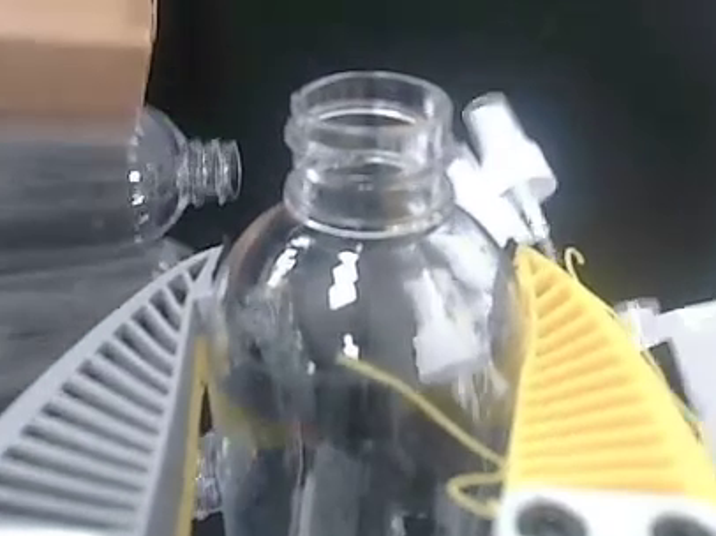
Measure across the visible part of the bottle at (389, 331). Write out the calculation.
Physical size ≈ 4.2 cm
Opposite edges: (208, 331), (512, 331)
Apparent size = 512 - 208 = 304 px
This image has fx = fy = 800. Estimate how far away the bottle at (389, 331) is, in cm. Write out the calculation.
Distance = focal length * physical size / apparent size = 800 * 4.2 / 304 = 11.1 cm
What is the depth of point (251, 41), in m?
0.324
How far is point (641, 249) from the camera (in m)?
0.321
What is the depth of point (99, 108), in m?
0.238
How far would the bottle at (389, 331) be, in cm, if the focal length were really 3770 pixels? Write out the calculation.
Distance = focal length * physical size / apparent size = 3770 * 4.2 / 304 = 52.1 cm
